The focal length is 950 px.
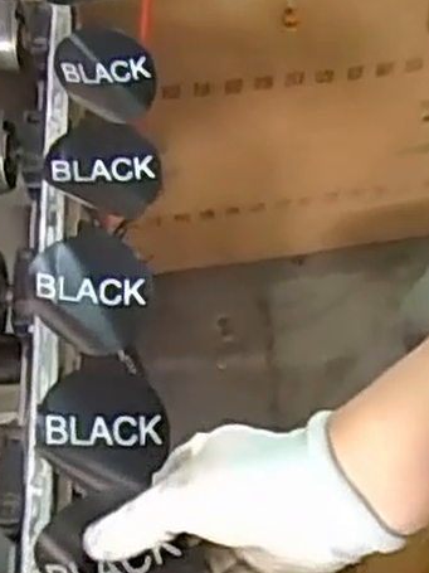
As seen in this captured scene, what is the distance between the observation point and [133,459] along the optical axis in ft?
1.797

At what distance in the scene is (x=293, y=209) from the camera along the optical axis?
4.206ft

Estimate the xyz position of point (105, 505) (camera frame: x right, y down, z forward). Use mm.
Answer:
(-54, 106, 487)

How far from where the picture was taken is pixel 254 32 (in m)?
0.933

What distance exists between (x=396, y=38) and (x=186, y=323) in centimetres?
52.7

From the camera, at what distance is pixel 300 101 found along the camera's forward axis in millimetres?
1031

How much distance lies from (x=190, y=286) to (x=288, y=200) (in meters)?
0.202

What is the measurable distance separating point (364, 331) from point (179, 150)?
40.7cm

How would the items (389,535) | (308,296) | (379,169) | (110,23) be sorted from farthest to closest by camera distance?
1. (308,296)
2. (379,169)
3. (110,23)
4. (389,535)

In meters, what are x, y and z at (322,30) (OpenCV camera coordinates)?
(0.112, -0.261, 0.947)

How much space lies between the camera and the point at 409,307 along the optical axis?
1373mm

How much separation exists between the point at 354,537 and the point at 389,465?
4.3 centimetres

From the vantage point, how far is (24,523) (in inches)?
20.61

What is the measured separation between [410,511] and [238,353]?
913 mm

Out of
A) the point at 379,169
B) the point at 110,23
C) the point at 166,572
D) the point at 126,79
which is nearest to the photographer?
the point at 166,572

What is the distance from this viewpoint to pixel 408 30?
0.973m

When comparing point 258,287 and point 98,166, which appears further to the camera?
point 258,287

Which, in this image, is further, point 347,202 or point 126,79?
point 347,202

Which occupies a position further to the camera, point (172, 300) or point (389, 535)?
point (172, 300)

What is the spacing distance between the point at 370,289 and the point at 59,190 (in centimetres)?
85.4

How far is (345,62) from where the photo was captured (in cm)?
99.0

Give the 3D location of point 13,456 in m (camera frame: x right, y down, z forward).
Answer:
(-0.112, 0.093, 0.547)

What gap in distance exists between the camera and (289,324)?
52.44 inches
